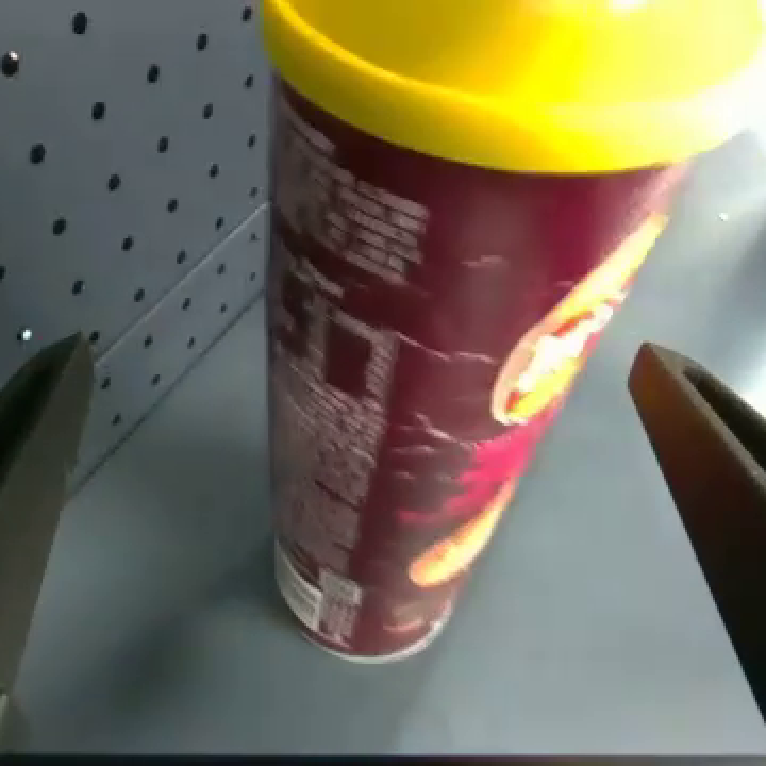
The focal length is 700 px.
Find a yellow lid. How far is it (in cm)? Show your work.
Pixel: (535, 86)
Edge pixels: (292, 86), (735, 86)
Span in pixels = 735 - 292 = 443 px
Physical span ≈ 5.2 cm
Depth = focal length · physical span / span in pixels = 700 · 5.2 / 443 = 8.2 cm
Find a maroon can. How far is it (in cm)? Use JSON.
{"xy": [454, 267], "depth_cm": 9.5}
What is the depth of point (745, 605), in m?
0.092
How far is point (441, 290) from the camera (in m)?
0.098
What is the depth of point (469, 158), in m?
0.079
